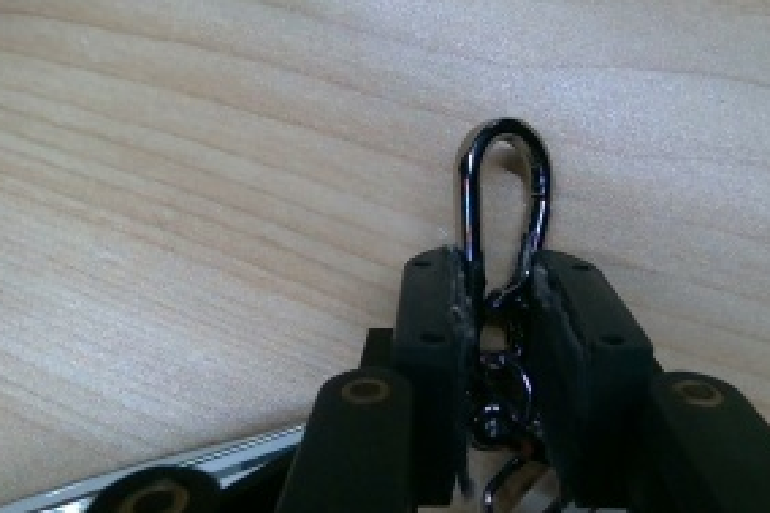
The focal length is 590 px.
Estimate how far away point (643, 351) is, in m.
0.07
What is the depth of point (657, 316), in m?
0.11
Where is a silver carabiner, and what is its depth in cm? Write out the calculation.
Pixel: (508, 131)
Endpoints: (460, 215), (550, 212)
Size in pixels = sqrt((550 - 460)^2 + (215 - 212)^2) = 90 px
Actual size: about 1.7 cm
Depth = focal length * actual size / size in pixels = 590 * 1.7 / 90 = 11.1 cm
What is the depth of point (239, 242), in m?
0.11
